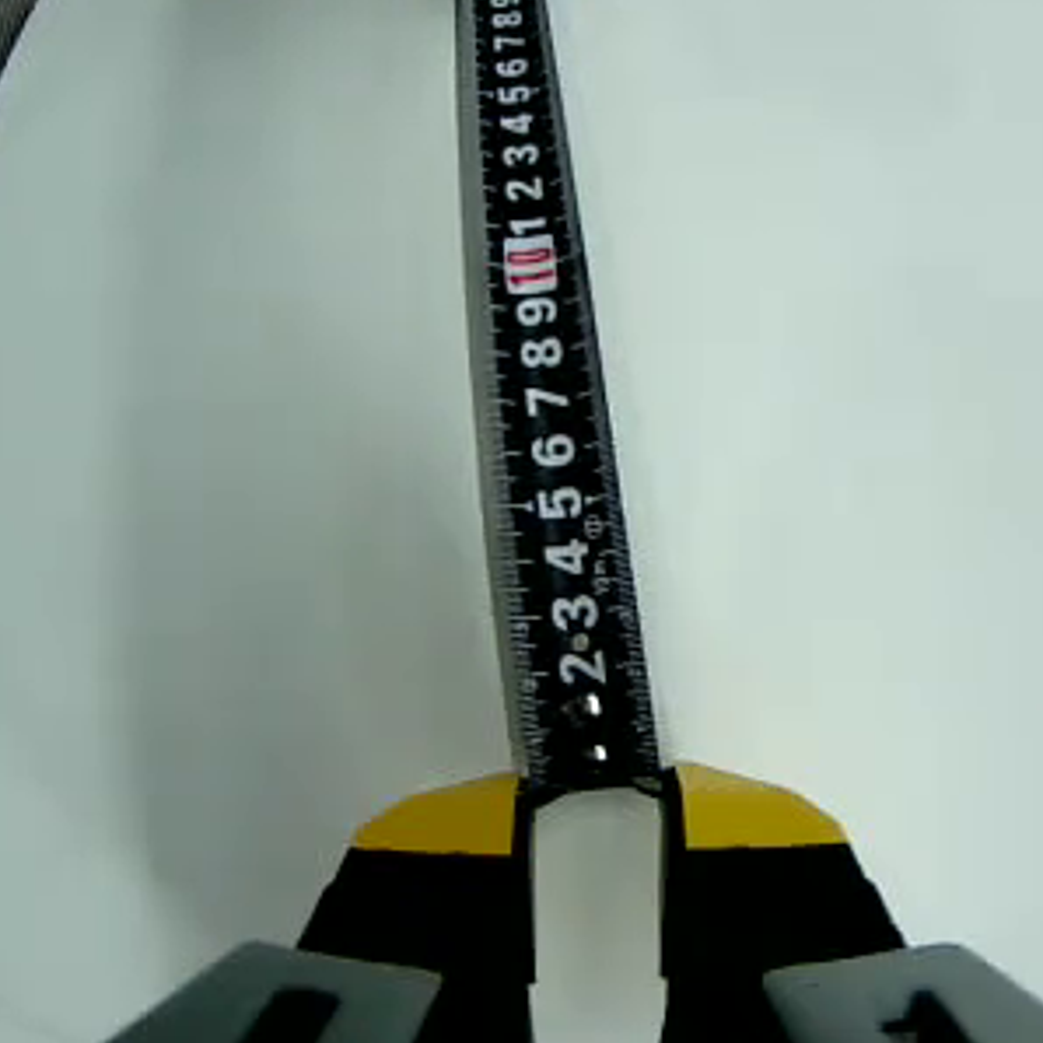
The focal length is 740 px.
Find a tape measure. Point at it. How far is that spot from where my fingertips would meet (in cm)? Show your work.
Where the fingertips would meet: pixel (626, 766), depth ~ 12.5 cm
Tape measure: pixel (568, 621), depth ~ 12.9 cm
Forward = object depth - fingertip depth = 12.9 - 12.5 = 0.4 cm
Right of the fingertips ~ -1.0 cm
Down from the fingertips ~ -2.7 cm
Straight-line distance = sqrt(forward**2 + right**2 + down**2) = sqrt(0.4**2 + (-1.0)**2 + (-2.7)**2) = 2.9 cm
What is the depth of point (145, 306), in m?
0.16
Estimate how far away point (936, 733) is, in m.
0.13
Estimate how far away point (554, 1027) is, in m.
0.11
